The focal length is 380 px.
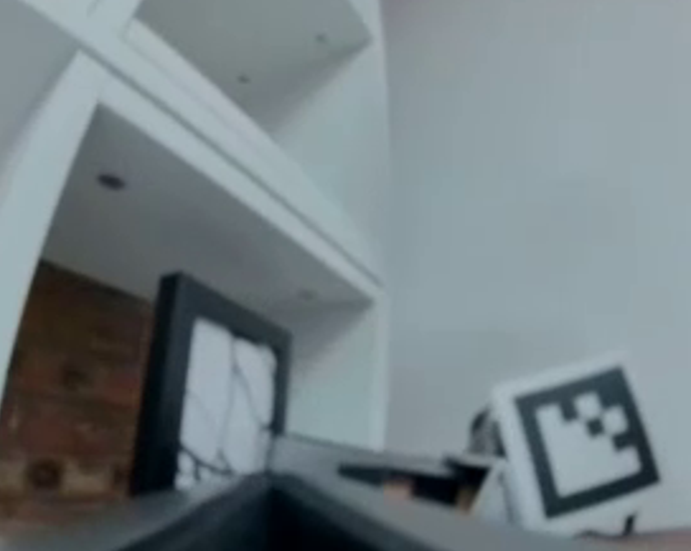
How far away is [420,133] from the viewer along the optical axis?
2.693 ft

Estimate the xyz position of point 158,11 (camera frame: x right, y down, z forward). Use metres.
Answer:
(-0.213, -0.329, 0.378)

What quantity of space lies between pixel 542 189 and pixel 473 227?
0.457 ft

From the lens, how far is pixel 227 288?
31.7cm

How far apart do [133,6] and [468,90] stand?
817mm

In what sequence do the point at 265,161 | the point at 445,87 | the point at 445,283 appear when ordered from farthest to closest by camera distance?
1. the point at 445,87
2. the point at 445,283
3. the point at 265,161

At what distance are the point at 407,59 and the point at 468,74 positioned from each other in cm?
18.2

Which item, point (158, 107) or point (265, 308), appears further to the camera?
point (265, 308)

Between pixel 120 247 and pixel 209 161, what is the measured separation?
127 millimetres

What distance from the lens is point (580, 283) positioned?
22.94 inches

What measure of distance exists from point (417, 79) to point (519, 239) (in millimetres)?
479

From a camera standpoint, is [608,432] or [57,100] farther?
[608,432]

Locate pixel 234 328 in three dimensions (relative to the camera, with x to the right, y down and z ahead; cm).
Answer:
(-5.7, 2.8, 19.1)

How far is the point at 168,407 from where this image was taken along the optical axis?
0.457 ft

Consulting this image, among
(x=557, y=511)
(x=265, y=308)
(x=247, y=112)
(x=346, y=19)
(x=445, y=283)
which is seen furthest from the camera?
(x=445, y=283)

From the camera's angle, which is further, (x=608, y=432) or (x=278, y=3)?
(x=278, y=3)

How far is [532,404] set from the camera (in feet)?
0.504

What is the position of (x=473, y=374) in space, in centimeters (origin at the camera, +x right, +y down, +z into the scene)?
(20.8, 15.6, 60.6)

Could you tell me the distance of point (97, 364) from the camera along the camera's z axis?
37.6cm

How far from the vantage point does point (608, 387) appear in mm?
149

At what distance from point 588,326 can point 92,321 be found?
0.685 m

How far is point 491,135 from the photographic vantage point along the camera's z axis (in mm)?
741

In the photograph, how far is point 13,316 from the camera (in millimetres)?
84
